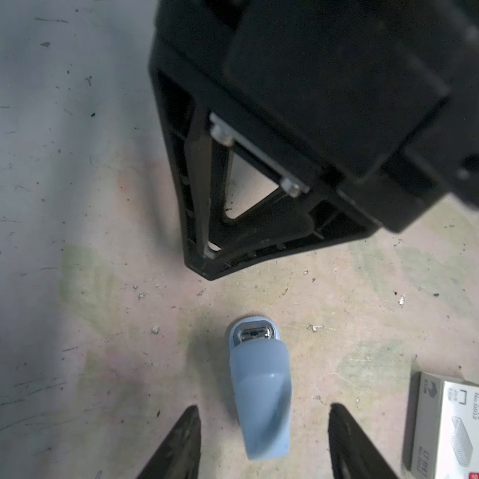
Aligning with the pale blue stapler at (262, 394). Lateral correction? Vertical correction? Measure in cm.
right 0.0 centimeters, up 0.3 centimeters
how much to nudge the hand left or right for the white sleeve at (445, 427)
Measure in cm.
right 10.0 centimeters
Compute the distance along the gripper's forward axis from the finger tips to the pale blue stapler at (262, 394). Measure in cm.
0.6 centimeters
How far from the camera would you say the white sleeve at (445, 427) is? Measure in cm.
14.4 centimeters
